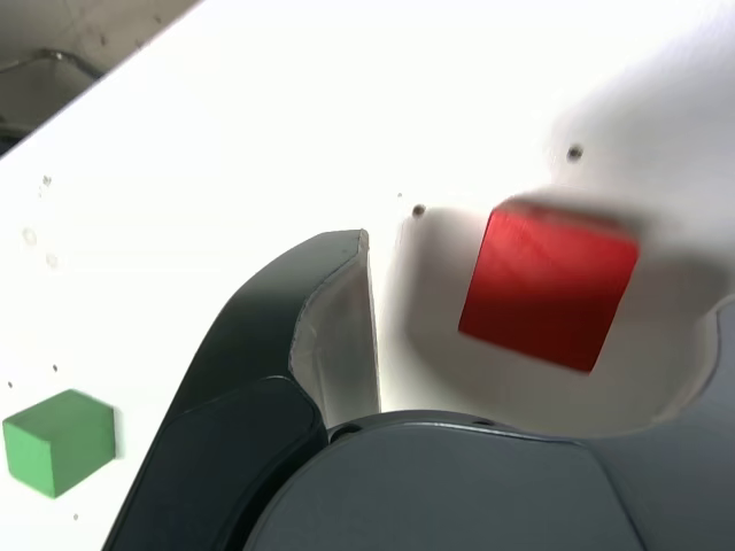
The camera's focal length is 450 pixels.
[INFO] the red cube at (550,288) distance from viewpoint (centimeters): 12.4
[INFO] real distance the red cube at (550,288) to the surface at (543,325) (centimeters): 1.1
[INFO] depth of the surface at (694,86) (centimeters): 13.3
